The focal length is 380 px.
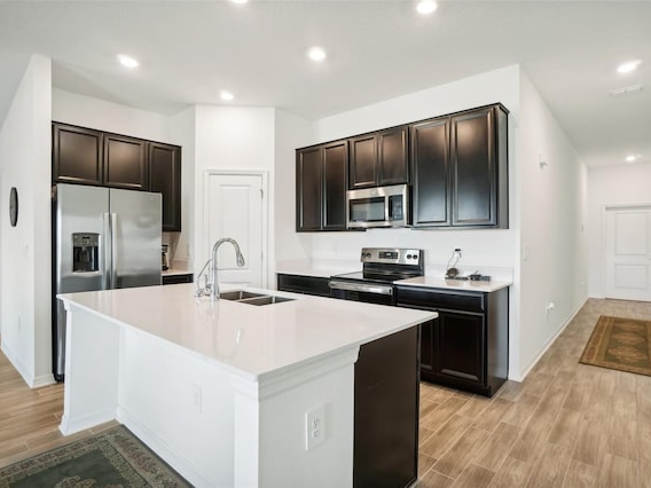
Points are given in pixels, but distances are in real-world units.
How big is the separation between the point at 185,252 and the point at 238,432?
3.75 meters

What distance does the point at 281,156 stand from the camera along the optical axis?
458 centimetres

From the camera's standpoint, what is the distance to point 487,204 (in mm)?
3059

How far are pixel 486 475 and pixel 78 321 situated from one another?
8.42 feet

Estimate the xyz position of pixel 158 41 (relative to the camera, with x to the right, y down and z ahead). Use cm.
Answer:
(-129, -157, 298)

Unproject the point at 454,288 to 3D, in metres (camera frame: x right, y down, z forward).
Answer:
(1.03, 0.35, 2.95)

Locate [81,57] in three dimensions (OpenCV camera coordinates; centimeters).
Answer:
(-207, -159, 329)

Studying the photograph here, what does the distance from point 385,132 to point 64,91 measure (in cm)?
335

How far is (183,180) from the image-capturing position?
4569 mm

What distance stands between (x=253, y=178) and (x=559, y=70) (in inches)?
129

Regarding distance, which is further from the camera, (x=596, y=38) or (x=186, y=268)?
(x=186, y=268)

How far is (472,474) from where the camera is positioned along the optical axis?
1.97 m

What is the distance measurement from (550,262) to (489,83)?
2.22 meters

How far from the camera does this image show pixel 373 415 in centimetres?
161

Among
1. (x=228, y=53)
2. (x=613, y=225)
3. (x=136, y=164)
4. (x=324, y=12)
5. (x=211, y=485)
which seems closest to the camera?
(x=211, y=485)

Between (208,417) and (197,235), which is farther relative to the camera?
(197,235)

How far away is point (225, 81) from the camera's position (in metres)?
3.73

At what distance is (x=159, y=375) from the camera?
2208 mm

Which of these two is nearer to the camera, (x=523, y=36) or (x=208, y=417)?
(x=208, y=417)

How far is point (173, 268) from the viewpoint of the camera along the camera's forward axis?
4748mm

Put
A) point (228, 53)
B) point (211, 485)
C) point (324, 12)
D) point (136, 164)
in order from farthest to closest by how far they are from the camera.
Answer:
point (136, 164) > point (228, 53) > point (324, 12) > point (211, 485)

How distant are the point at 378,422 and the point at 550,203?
3810 mm

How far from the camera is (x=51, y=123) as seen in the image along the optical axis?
342cm
